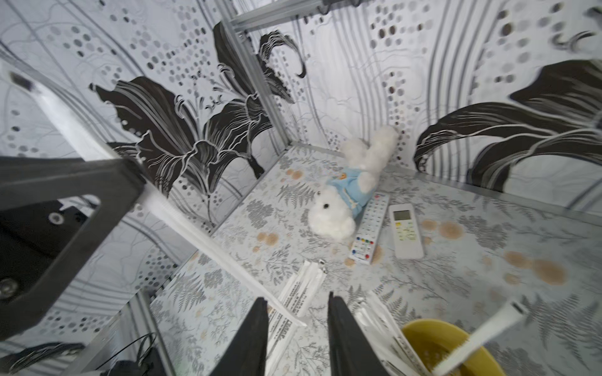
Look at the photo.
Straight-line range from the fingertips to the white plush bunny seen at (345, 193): 42.3 centimeters.
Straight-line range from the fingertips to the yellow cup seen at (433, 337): 31.2 centimeters.
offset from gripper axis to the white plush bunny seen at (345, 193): 11.0 centimeters to the right; 14.7 centimeters down.
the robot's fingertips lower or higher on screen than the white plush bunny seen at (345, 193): Lower.
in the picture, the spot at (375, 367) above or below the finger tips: Below.
